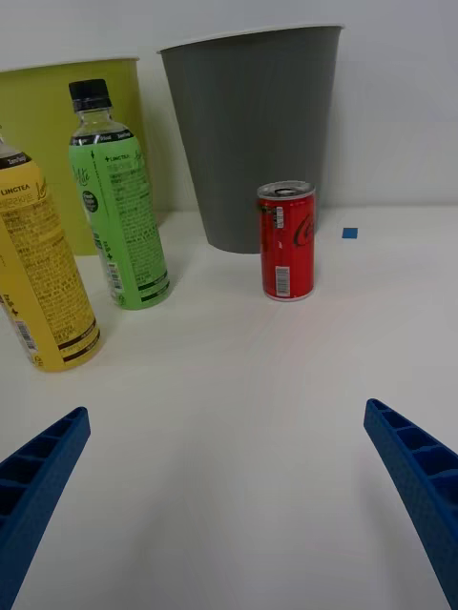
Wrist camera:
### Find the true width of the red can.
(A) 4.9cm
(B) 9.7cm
(A)

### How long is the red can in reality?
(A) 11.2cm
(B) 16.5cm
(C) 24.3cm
(A)

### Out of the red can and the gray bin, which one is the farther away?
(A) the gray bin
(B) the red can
(A)

